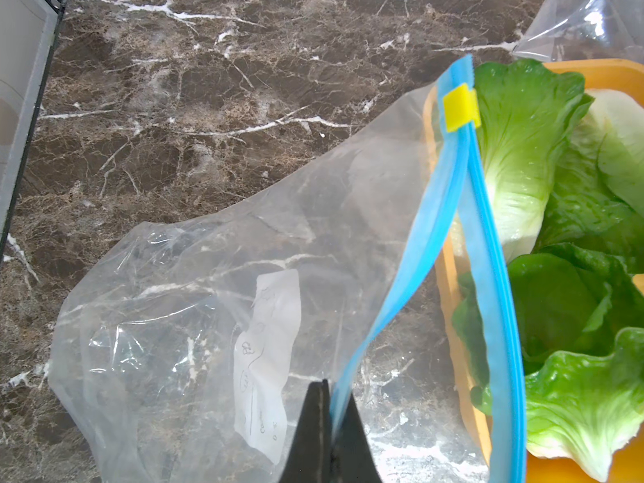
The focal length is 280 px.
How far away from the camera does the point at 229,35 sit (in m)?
0.37

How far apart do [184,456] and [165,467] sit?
1.9 centimetres

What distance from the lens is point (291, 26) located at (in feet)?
1.22

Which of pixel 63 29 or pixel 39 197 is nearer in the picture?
pixel 39 197

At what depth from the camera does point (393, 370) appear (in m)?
0.28

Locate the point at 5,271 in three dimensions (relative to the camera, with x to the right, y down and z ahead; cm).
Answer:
(-35.2, 3.1, 31.2)

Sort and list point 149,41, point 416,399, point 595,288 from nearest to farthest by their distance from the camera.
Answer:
point 595,288, point 416,399, point 149,41

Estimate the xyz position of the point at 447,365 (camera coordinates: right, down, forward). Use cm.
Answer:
(12.9, 12.0, 28.0)

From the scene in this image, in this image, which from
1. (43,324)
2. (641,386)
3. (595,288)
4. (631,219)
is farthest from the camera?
(43,324)

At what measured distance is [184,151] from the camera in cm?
33.7

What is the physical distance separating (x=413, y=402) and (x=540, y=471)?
0.343 feet

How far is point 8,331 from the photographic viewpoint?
299 mm

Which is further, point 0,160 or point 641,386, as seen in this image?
point 0,160

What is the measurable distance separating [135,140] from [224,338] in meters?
0.25

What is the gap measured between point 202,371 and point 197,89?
0.32 meters

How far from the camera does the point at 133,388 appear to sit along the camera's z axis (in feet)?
0.89

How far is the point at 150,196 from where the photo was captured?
326mm

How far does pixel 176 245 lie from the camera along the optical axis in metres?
0.31

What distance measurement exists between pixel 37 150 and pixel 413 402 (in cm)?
51.2

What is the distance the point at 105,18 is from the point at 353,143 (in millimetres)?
382

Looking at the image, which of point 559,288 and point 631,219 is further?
point 631,219

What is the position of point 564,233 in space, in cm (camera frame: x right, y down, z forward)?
(19.8, -0.6, 22.1)

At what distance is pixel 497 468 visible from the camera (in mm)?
100
